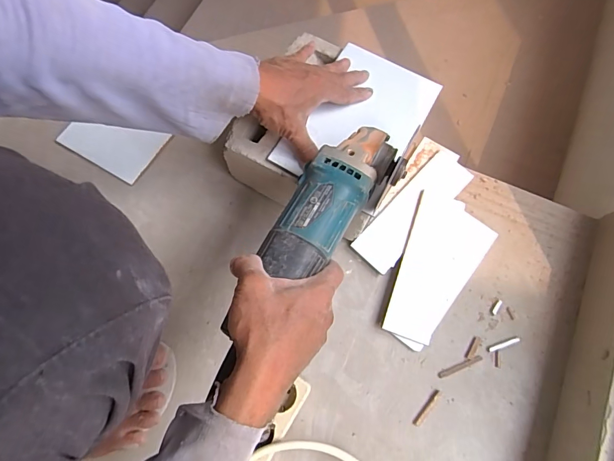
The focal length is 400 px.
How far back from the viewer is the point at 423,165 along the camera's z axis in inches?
22.48

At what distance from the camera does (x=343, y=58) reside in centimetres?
50.8

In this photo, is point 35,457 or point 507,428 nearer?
point 35,457

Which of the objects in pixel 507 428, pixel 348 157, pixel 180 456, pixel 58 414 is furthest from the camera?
pixel 507 428

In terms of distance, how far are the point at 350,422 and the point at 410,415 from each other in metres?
0.071

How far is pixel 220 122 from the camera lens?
1.332ft

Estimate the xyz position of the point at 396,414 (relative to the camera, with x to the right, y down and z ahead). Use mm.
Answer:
(105, 217, 467)

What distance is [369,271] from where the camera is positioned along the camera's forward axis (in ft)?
1.719

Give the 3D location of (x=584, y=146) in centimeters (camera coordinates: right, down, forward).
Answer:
(52.8, -15.9, 75.4)

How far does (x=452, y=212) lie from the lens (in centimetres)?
54.4

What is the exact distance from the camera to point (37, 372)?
0.123 m

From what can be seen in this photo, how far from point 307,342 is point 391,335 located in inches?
8.69

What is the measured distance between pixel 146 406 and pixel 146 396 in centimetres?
1.1

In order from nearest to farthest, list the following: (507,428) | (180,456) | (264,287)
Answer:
(180,456) → (264,287) → (507,428)

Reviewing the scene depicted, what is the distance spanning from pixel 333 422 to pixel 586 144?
2.291 feet

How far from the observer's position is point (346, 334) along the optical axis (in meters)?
0.497

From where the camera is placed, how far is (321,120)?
0.490 meters

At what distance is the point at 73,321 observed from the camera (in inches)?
5.19

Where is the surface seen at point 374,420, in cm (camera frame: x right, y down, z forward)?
(7.9, 22.2, 46.4)

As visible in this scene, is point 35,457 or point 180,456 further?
point 180,456

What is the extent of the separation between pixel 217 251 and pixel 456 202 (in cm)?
33.3

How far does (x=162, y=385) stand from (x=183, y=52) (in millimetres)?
363

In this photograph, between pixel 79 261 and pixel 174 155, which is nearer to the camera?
pixel 79 261
